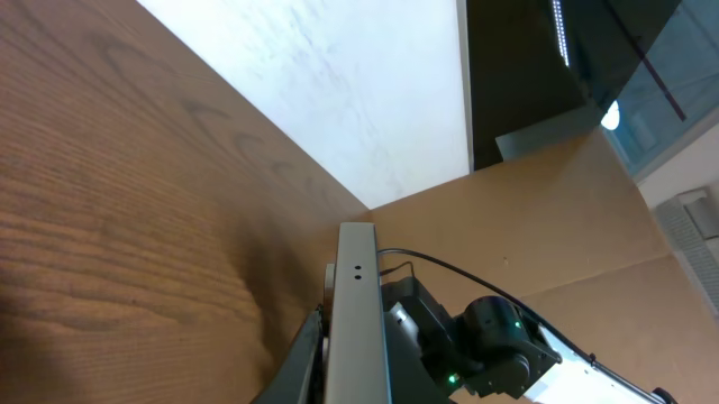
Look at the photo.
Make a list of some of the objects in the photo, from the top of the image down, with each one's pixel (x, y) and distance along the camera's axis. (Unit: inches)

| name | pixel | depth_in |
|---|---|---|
| white board | [371, 90] | 26.9 |
| brown cardboard panel | [567, 212] | 41.4 |
| white air conditioner | [689, 221] | 97.3 |
| brown cardboard panel | [163, 240] | 12.9 |
| brown cardboard panel | [646, 321] | 36.4 |

